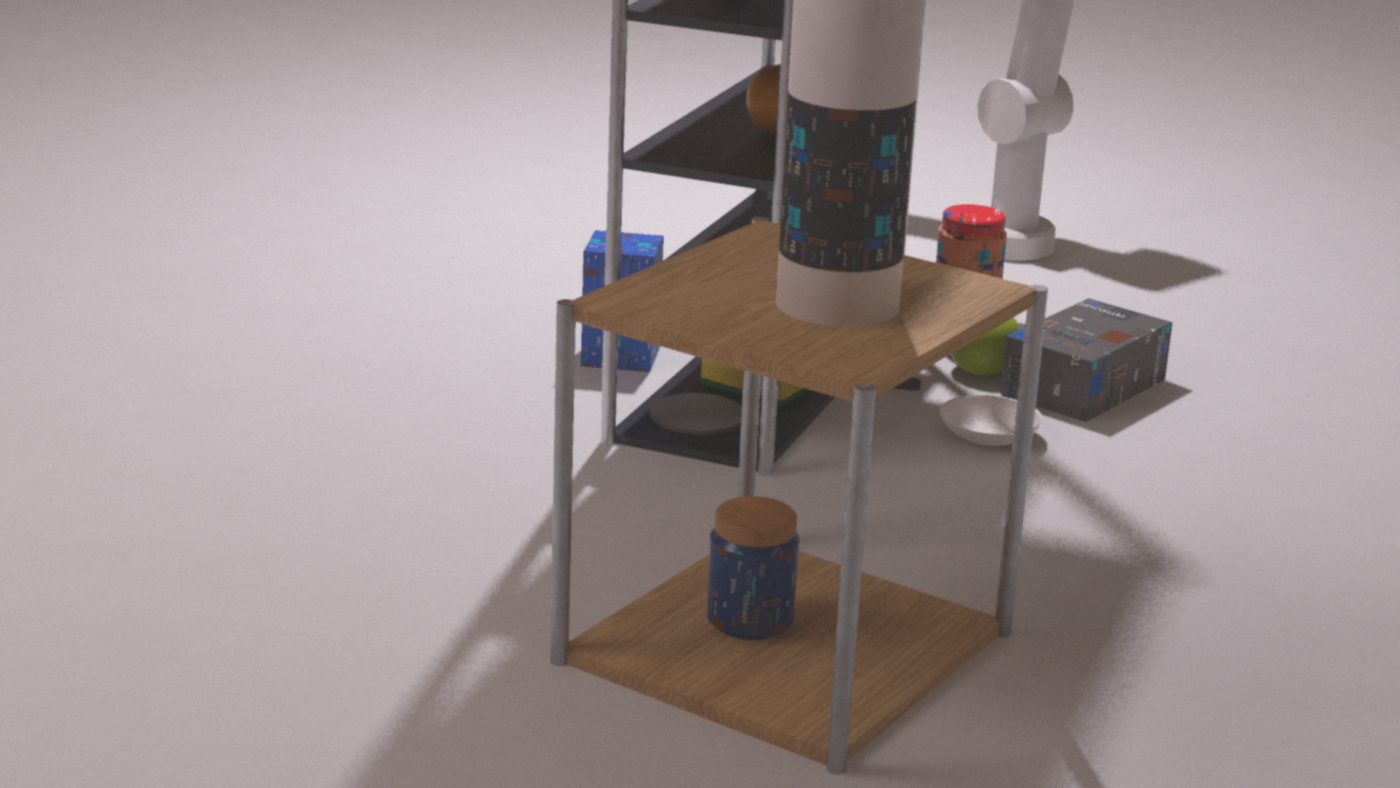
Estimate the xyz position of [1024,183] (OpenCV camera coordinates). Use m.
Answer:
(0.378, -0.245, 2.568)

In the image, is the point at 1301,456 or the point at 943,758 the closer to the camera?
the point at 943,758

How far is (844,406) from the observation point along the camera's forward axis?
2.156 meters

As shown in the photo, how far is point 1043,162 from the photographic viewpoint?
257.4 centimetres

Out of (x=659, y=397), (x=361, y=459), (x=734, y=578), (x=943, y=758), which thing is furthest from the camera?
(x=659, y=397)

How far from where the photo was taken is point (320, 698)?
5.255 feet

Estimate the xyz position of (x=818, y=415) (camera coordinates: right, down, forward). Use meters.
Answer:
(0.115, 0.021, 2.132)

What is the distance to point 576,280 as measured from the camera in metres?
2.464

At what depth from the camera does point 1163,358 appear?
224.0 cm

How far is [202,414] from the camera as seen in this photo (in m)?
2.073

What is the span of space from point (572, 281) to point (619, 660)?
2.890 feet

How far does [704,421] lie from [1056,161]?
1.091 meters

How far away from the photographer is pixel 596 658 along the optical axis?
5.405 feet

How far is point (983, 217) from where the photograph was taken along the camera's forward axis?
225.9cm

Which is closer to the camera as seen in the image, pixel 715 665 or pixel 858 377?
pixel 858 377

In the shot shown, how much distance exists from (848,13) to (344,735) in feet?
2.008

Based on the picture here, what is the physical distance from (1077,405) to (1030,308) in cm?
53.6
